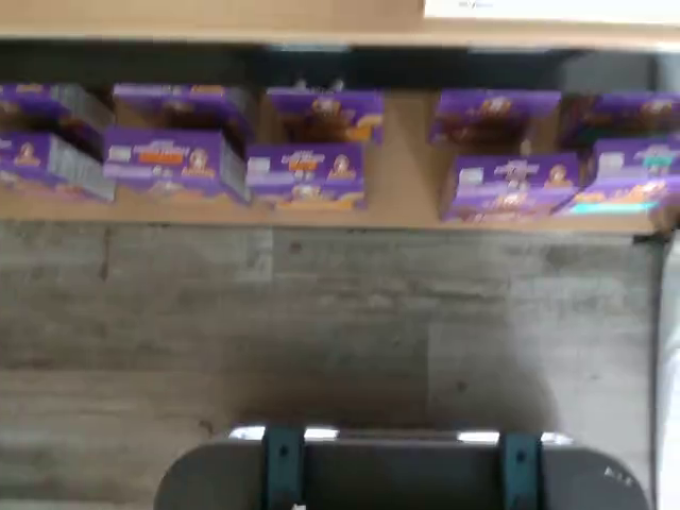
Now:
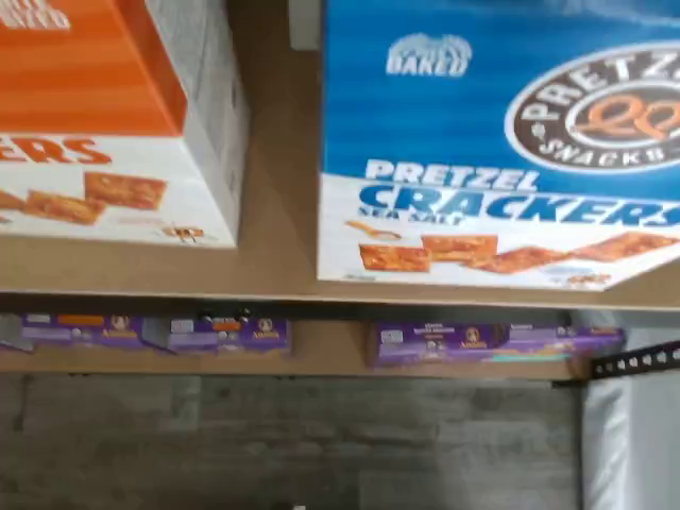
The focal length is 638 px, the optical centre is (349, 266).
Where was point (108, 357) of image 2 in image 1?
[185, 208]
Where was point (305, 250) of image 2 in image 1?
out of view
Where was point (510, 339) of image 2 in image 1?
[597, 179]
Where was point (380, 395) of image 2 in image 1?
[452, 251]
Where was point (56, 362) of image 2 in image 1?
[136, 212]
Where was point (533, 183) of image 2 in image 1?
out of view
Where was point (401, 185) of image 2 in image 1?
out of view
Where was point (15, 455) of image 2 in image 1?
[102, 301]
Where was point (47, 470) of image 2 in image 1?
[133, 315]
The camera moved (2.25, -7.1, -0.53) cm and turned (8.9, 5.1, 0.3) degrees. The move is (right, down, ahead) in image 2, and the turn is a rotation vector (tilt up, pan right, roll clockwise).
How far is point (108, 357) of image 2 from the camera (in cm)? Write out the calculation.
Same point in image 1: (185, 208)
Lens distortion: small
Without the rotation = (185, 208) rotated by (-8.9, -5.1, -0.3) degrees = (123, 308)
Parallax in y = 308 − 357 = -49 px
Pixels from centre = 308 − 266 = 42 px
Depth = (focal length × move down − pixels from centre × move ahead) / parallax = (638 × (-7.1) − 42 × (-0.53)) / (-49) = (-4529.8 − (-22.26)) / (-49) = -4507.54 / (-49) = 92.0 cm
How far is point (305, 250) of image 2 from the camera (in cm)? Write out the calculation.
Same point in image 1: out of view, so can't triangulate
Estimated depth ≈ 31.5 cm
